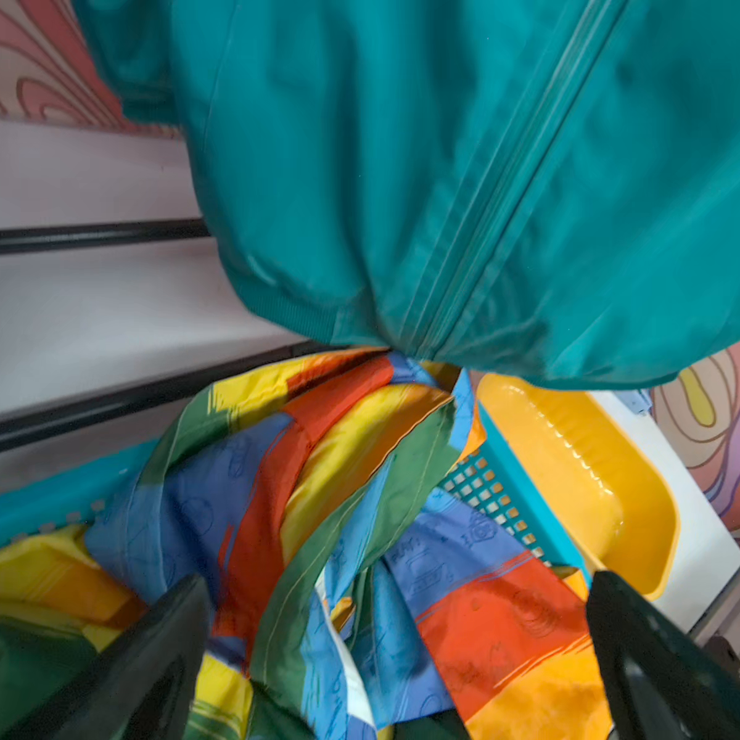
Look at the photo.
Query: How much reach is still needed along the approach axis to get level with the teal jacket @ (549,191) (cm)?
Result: Close to 9.9 centimetres.
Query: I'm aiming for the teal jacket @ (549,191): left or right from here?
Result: right
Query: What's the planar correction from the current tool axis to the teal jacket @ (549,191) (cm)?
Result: Move 5.5 centimetres to the right and 7.3 centimetres up.
